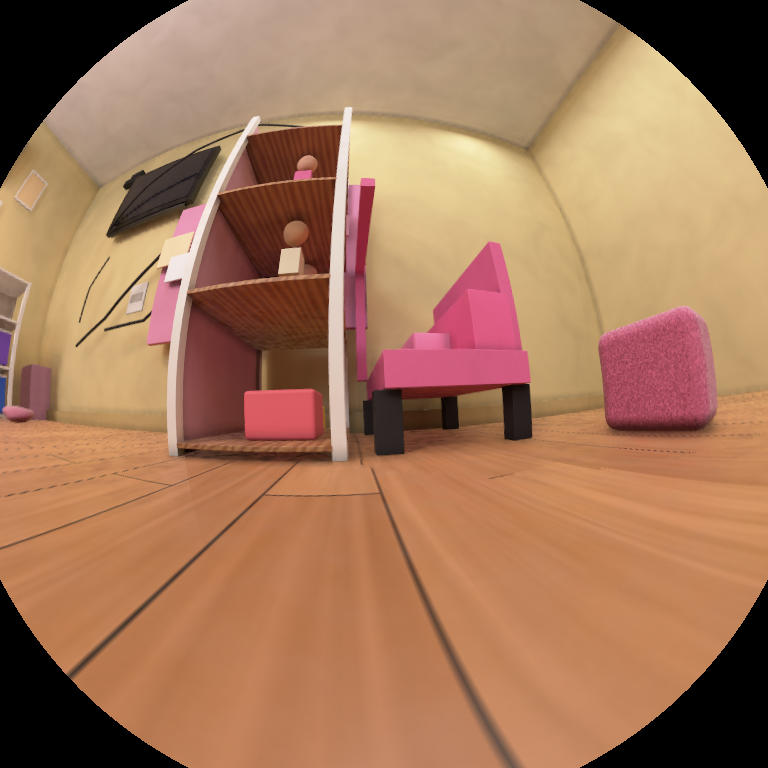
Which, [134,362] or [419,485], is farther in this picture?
[134,362]

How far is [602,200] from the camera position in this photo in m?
1.098

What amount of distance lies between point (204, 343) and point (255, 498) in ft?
1.848

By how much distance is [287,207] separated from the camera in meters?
0.639

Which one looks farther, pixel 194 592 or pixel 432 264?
pixel 432 264

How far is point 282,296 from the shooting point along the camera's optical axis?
58.0 centimetres

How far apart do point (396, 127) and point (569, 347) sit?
2.251 meters

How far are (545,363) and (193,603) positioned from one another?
165.7 cm

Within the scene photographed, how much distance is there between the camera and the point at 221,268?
0.663m

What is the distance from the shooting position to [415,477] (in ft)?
1.123

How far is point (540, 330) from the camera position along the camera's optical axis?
1.352 metres

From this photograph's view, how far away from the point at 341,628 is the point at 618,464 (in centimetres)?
36.2

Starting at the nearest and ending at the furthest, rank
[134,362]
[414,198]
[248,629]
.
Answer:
[248,629] → [134,362] → [414,198]

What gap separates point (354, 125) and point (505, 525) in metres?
2.625

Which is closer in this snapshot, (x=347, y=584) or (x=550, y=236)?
(x=347, y=584)

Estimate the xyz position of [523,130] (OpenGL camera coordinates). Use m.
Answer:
(1.386, 2.519, -1.413)

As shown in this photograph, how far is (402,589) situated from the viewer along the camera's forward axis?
0.105 meters

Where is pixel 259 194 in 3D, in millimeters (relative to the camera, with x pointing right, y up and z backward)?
(-364, 554, -556)

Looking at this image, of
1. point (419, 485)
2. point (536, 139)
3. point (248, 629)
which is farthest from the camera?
point (536, 139)

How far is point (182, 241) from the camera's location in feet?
3.180

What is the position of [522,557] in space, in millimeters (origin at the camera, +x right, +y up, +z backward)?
(83, -104, -116)

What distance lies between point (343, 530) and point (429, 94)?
2.834 meters

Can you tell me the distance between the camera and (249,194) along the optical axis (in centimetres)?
54.5
